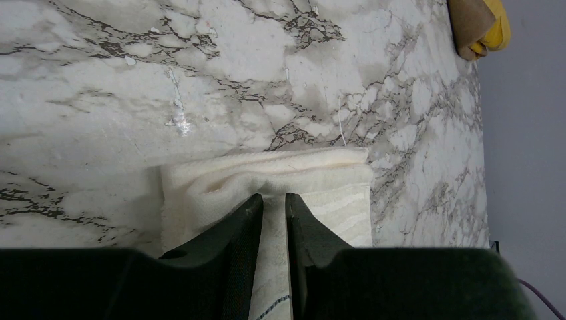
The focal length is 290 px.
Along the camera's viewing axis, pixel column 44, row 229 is 0.091 m out.
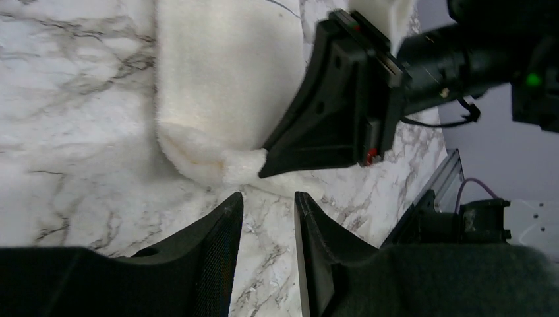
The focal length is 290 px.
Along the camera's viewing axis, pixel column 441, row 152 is 0.659 m out.
